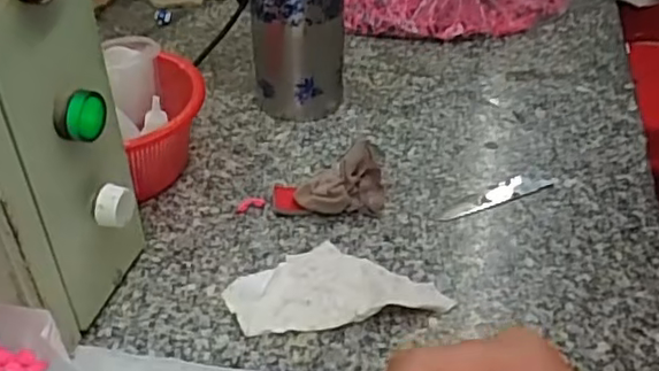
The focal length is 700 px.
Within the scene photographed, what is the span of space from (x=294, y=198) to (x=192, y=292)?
108 millimetres

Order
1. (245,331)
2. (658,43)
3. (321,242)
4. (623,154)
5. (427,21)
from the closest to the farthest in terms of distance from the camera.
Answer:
1. (245,331)
2. (321,242)
3. (623,154)
4. (427,21)
5. (658,43)

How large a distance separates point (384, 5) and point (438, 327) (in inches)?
16.75

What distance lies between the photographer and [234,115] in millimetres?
646

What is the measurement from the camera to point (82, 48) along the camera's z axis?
0.379 meters

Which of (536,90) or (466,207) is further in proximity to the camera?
(536,90)

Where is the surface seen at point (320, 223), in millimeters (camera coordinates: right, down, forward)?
(-7, 28, 524)

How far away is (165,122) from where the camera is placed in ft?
1.692

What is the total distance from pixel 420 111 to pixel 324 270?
0.228 meters

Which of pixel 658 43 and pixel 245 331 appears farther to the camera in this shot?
pixel 658 43

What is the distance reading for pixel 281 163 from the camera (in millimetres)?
585

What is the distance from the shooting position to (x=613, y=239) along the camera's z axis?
0.512 meters

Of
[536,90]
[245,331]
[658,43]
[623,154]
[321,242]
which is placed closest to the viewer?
[245,331]

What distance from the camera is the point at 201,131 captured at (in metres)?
0.627

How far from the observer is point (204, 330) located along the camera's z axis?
447mm

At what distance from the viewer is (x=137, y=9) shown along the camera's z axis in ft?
2.701

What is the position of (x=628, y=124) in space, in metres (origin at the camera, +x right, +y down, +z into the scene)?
(0.268, -0.055, 0.630)

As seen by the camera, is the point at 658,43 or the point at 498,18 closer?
the point at 498,18

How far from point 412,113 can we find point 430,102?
0.027 metres

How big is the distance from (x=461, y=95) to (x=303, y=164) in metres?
0.186

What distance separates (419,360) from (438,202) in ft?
1.154

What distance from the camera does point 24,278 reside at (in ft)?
1.236

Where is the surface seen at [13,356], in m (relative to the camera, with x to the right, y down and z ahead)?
(-0.180, 0.098, 0.400)
